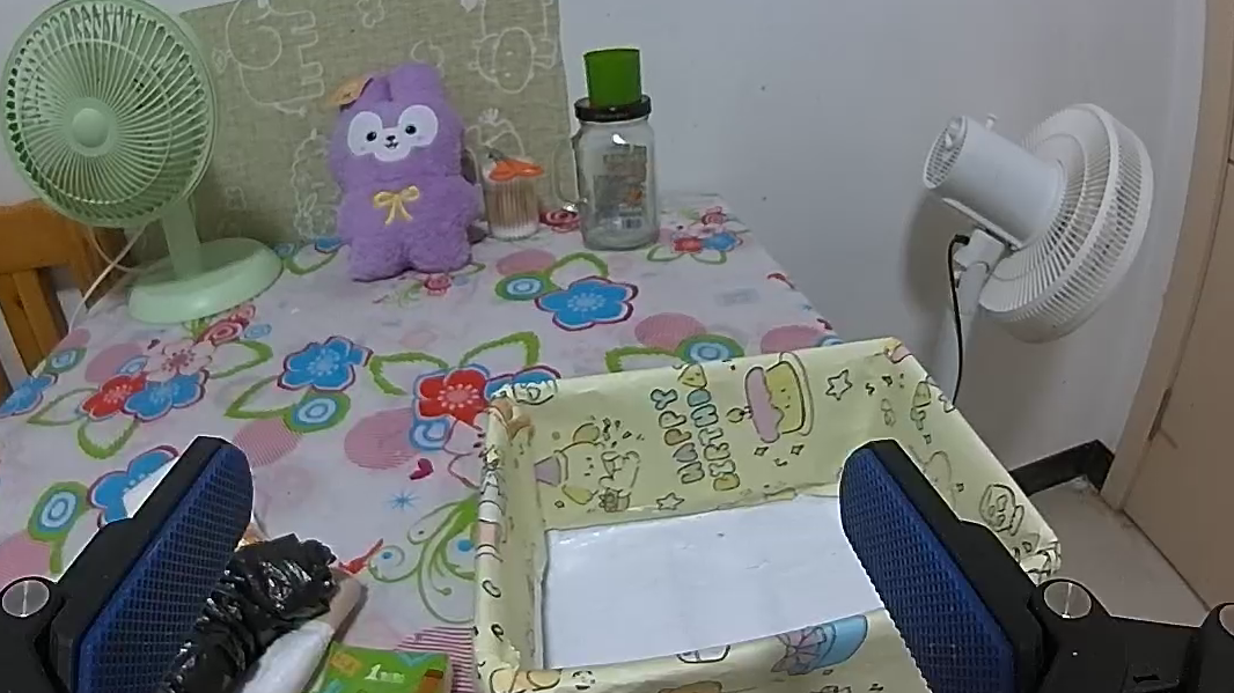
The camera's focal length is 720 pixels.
Looking at this photo, what's the depth of the green patterned board at (x=482, y=21)? Answer in metres. Reply in plain English.
The picture puts the green patterned board at (x=482, y=21) at a depth of 0.737 meters.
Find the distance between the green desk fan and the camera. Answer in metres. Reply in plain English.
In camera coordinates, the green desk fan has a depth of 0.507 meters.
I'm wondering how far the purple plush toy at (x=405, y=208) is from the green patterned board at (x=482, y=21). Answer in metres. Reply in plain English.
The actual distance between the green patterned board at (x=482, y=21) and the purple plush toy at (x=405, y=208) is close to 0.228 meters.
the purple plush toy, width
Answer in metres. Reply in plain English.
The purple plush toy measures 0.122 meters across.
How far does the camera sit from the purple plush toy? Answer in metres. Reply in plain English.
Looking through the camera, the purple plush toy is about 0.661 meters away.
